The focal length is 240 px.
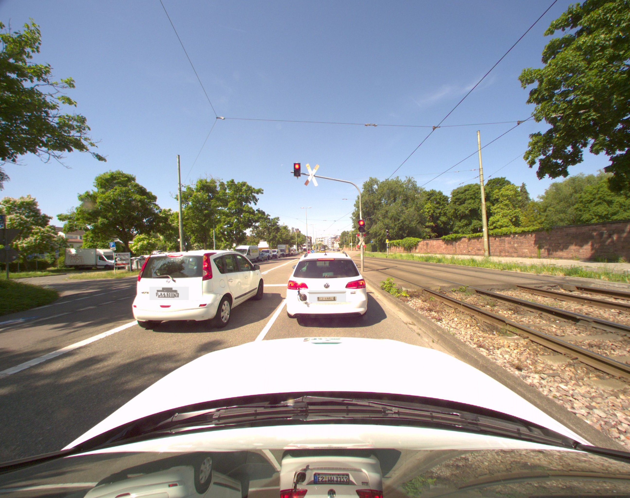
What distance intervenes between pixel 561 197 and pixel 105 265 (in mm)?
97094

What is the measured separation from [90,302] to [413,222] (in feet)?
162

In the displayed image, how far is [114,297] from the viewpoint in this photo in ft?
30.6

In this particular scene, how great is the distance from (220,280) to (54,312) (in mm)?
6592

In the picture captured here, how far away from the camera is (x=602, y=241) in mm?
12183

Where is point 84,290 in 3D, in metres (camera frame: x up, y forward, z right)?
(-2.21, 12.31, -12.26)

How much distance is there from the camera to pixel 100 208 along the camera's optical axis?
2180cm

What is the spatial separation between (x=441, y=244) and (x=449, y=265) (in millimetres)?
15366

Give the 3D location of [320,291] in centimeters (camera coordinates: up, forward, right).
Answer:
(-85, 457, 2)

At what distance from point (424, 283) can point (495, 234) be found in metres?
15.5

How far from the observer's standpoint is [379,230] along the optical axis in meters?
51.8

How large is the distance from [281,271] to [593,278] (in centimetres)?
1465

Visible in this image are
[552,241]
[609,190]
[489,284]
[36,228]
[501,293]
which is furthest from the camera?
[36,228]

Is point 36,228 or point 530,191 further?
point 530,191

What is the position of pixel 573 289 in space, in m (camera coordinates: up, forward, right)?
(-1.28, 7.29, 7.87)

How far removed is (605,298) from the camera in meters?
6.31

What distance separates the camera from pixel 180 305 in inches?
161

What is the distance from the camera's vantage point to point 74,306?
26.0 ft

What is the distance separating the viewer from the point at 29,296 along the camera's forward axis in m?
8.51

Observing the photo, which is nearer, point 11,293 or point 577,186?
point 11,293

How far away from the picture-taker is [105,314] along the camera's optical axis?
623cm

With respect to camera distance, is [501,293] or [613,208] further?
[613,208]

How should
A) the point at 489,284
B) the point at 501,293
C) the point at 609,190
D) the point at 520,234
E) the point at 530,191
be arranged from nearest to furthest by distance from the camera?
1. the point at 501,293
2. the point at 489,284
3. the point at 609,190
4. the point at 520,234
5. the point at 530,191
